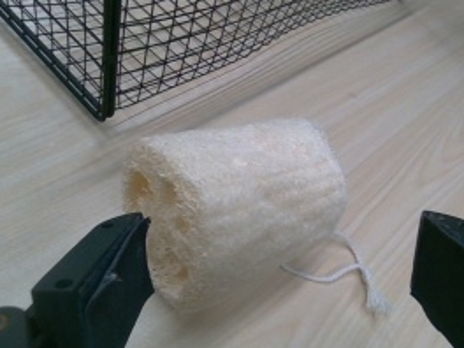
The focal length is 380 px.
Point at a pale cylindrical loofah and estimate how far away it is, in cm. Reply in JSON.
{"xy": [238, 188], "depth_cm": 12.7}
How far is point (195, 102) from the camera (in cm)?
22.7
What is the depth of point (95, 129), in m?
0.19
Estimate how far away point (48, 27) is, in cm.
21.9
